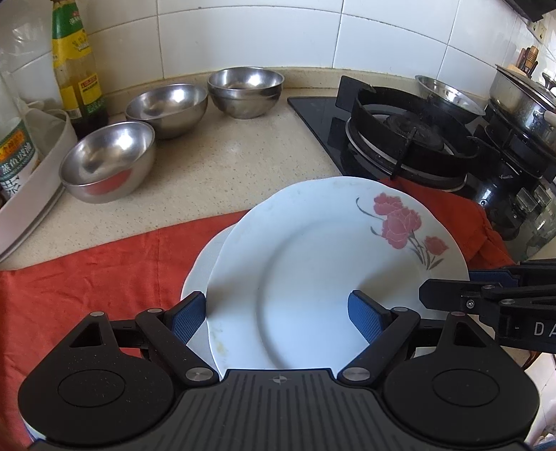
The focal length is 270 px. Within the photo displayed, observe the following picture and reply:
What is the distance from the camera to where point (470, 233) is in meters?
0.230

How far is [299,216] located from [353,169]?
0.573 feet

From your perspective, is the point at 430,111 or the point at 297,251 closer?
the point at 297,251

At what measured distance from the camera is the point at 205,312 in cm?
14.1

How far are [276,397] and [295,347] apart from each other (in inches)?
3.90

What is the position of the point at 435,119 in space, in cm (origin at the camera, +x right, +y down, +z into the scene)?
(27.3, -18.7, 37.9)

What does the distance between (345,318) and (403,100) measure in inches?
15.80

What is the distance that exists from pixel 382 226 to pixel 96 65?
493 mm

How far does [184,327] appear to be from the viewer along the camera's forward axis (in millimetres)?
110

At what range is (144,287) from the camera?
195 mm

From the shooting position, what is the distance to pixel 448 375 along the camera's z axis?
0.166 feet

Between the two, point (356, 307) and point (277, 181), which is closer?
point (356, 307)

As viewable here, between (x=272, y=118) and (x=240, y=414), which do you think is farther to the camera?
(x=272, y=118)

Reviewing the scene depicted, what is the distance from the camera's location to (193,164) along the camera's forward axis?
30.0cm

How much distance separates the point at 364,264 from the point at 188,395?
0.136m

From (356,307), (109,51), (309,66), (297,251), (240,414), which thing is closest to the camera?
(240,414)

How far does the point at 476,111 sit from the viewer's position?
1.452ft

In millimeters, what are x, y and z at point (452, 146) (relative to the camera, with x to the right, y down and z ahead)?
(288, -134, 358)

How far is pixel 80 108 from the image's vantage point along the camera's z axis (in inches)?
11.65

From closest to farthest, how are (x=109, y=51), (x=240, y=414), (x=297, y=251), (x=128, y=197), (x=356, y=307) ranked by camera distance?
(x=240, y=414), (x=356, y=307), (x=297, y=251), (x=128, y=197), (x=109, y=51)

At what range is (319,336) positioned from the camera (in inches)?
5.80

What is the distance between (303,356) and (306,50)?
1.658 ft

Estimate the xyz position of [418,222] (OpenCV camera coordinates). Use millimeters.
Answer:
(96, -3, 164)
